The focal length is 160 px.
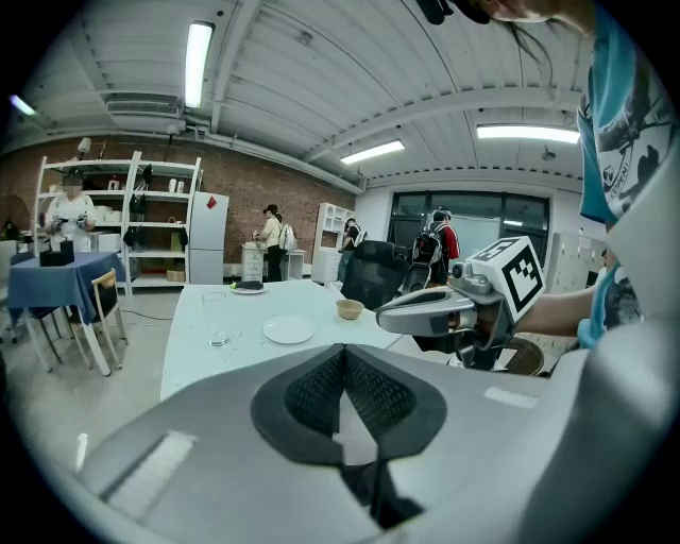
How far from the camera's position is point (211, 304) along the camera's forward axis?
11.68 inches

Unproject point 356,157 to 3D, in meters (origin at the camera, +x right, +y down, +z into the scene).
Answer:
(0.235, -1.875, 2.413)

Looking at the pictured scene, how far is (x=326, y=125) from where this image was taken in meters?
2.089

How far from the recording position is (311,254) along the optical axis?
4.019 meters

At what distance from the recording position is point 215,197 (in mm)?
1885

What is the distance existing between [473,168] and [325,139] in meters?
2.934

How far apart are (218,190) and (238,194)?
38.5 centimetres

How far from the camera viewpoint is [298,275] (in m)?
3.323

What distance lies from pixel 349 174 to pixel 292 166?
5.512 ft

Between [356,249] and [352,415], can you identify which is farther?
[356,249]

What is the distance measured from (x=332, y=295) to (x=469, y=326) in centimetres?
72.8

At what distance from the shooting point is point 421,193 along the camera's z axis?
11.827 feet

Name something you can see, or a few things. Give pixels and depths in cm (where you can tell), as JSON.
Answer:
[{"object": "glass", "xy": [218, 323]}, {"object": "plate", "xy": [288, 330], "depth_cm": 45.3}, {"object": "bowl", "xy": [349, 308]}]

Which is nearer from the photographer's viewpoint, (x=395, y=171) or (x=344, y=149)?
(x=344, y=149)

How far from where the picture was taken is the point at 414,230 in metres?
3.744

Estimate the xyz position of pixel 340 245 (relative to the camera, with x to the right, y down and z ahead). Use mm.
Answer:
(-58, -599, 4392)

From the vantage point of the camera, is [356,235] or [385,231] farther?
[385,231]

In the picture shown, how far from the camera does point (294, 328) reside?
0.470 meters
